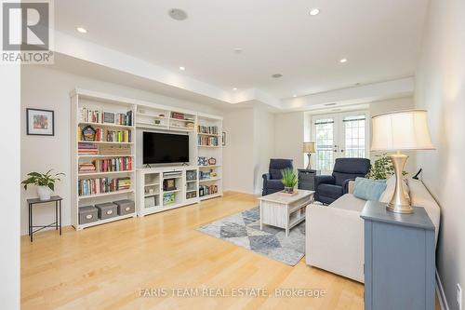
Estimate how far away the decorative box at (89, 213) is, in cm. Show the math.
Opposite edges: (78, 215), (98, 215)
True size ~ 29.6 cm
Size in the image = 98 - 78 = 20 px
Focal length ~ 210 px
Depth = focal length * true size / size in the image = 210 * 29.6 / 20 = 310.8 cm
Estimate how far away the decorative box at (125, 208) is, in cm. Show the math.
Opposite edges: (113, 202), (134, 202)
True size ~ 35.9 cm
Size in the image = 134 - 113 = 21 px
Depth = focal length * true size / size in the image = 210 * 35.9 / 21 = 359.0 cm
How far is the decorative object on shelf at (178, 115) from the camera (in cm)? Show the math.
Opposite edges: (170, 114), (184, 117)
True size ~ 30.7 cm
Size in the image = sqrt((184 - 170)**2 + (117 - 114)**2) = 14 px
Depth = focal length * true size / size in the image = 210 * 30.7 / 14 = 460.5 cm
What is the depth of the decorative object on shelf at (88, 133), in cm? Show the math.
Opposite edges: (88, 124), (88, 141)
True size ~ 25.4 cm
Size in the image = 141 - 124 = 17 px
Depth = focal length * true size / size in the image = 210 * 25.4 / 17 = 313.8 cm
